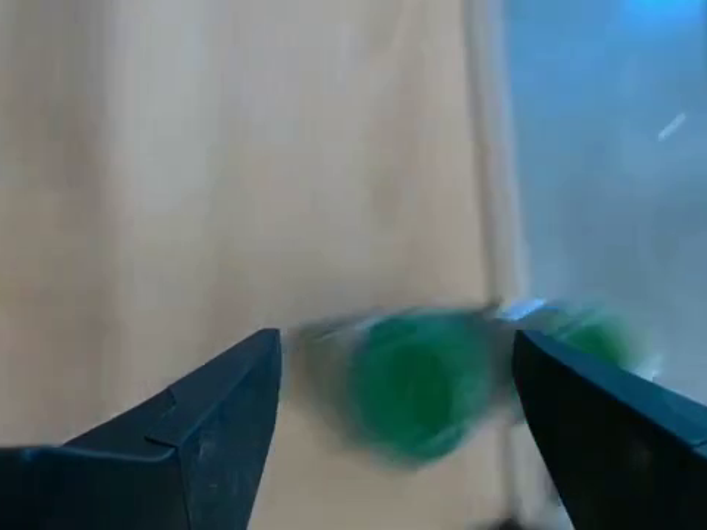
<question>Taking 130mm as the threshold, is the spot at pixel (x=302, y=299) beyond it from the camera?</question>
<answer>Yes.</answer>
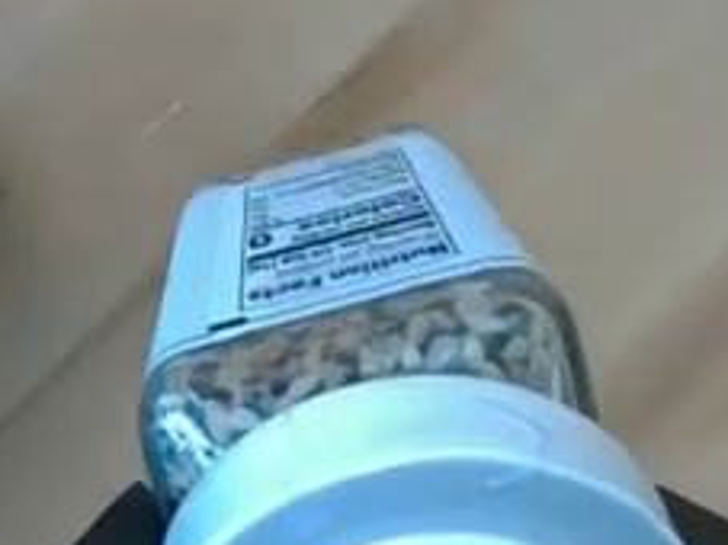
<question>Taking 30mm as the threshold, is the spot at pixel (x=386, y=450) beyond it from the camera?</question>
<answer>Yes.</answer>
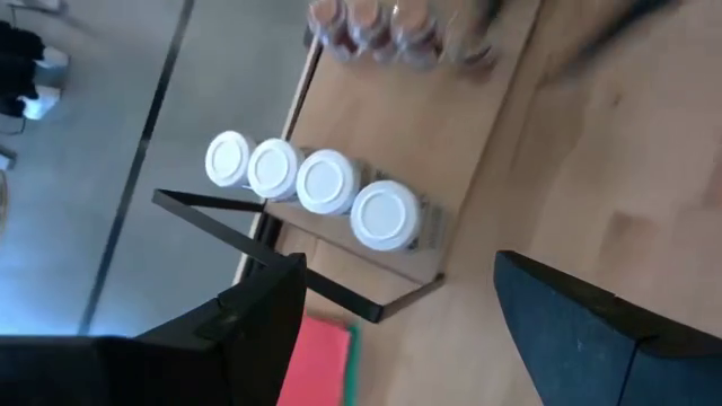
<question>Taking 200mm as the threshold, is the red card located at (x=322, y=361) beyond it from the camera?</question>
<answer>Yes.</answer>
